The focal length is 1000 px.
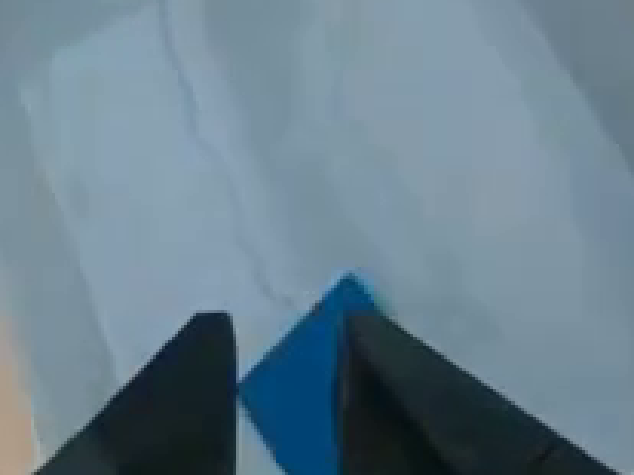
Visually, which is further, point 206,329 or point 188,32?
point 188,32

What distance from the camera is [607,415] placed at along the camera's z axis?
0.209 metres

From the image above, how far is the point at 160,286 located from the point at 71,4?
0.254ft

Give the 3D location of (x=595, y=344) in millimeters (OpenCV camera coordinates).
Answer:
(56, 22, 214)

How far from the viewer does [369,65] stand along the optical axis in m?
0.237

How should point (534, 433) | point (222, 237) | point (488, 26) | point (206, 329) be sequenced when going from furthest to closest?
point (488, 26)
point (222, 237)
point (206, 329)
point (534, 433)

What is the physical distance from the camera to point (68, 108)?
0.230 metres

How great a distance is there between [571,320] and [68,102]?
0.122 metres

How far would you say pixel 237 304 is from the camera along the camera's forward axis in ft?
0.703

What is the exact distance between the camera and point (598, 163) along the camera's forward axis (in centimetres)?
22.9

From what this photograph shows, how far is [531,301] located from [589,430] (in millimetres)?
28

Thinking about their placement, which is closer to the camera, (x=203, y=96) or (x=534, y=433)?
(x=534, y=433)

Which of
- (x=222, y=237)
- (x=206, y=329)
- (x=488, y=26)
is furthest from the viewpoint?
(x=488, y=26)

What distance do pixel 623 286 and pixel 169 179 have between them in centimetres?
10.0

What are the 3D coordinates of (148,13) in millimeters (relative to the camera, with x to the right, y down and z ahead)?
(-42, -55, 240)

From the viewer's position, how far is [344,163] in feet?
0.746

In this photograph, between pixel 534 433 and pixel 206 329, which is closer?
pixel 534 433

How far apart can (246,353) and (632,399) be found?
7.8cm

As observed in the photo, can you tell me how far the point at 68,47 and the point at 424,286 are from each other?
0.334ft

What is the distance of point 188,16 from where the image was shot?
0.240 meters

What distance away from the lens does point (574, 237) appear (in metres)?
0.222

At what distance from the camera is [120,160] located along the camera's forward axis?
0.226 m

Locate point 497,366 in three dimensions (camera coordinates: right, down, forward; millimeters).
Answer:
(36, 26, 212)
